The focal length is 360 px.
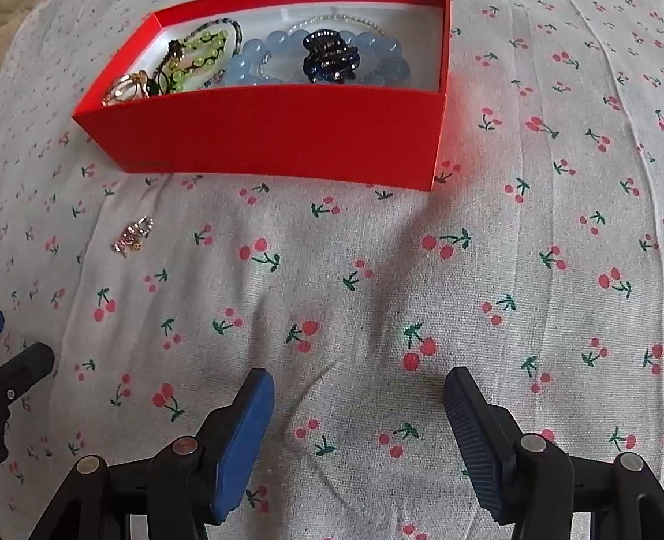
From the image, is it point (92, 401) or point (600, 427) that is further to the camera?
point (92, 401)

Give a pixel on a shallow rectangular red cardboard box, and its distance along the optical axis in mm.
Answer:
(279,136), 133 mm

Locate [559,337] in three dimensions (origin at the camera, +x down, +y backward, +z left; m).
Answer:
(0.026, -0.116, -0.088)

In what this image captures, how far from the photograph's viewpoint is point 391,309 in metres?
0.131

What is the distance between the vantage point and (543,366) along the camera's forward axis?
11.4 cm

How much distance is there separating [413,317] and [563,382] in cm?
6.5

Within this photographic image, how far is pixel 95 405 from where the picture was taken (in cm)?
13.5

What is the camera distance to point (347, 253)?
0.144m

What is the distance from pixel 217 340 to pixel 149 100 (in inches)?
4.13

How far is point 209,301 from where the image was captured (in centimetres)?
14.8

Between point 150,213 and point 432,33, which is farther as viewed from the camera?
point 150,213

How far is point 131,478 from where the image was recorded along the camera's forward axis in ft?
0.211

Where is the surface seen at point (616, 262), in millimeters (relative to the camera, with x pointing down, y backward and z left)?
(-5, -118, -122)

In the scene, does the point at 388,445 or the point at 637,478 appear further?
the point at 388,445

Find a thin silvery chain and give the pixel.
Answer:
(337,18)

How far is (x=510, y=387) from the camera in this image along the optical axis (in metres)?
0.112

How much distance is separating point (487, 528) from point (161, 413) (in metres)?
0.135

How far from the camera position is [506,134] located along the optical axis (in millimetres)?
147

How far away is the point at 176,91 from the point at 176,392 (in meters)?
0.136
